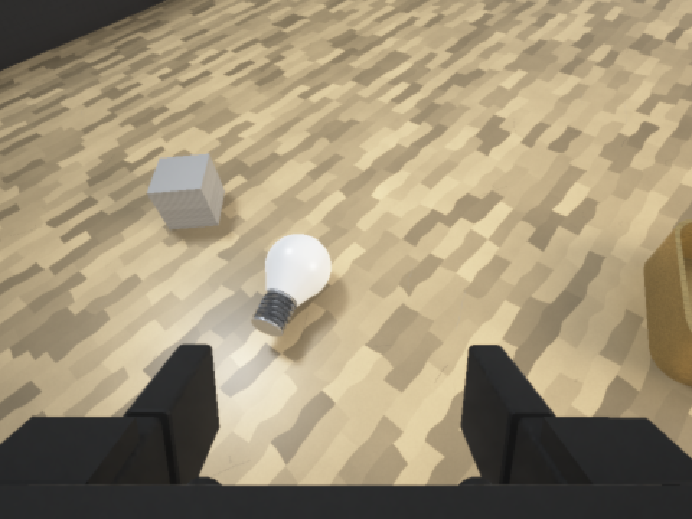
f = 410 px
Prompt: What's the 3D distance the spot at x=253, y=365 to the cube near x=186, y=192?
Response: 10.8cm.

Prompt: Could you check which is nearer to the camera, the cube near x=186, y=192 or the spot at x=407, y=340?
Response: The spot at x=407, y=340.

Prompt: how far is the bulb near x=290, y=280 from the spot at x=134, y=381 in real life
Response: 9.1cm.

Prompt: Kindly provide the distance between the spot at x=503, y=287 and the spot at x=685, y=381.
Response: 8.3cm.

